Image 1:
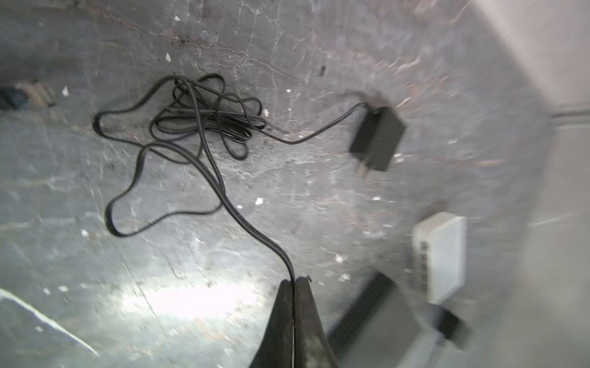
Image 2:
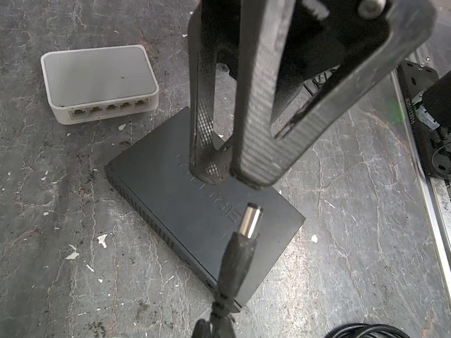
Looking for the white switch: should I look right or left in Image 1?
right
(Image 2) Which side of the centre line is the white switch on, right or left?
left
